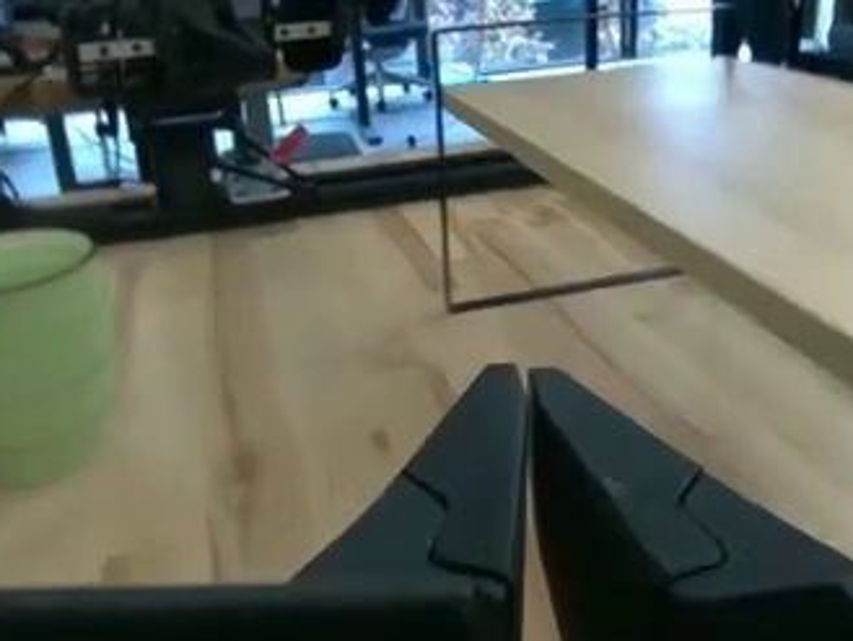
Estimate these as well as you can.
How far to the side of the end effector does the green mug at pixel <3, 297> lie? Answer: 204 millimetres to the left.
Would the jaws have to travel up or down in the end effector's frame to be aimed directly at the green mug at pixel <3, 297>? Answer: Down.
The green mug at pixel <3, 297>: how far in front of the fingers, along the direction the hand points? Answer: Around 228 millimetres.
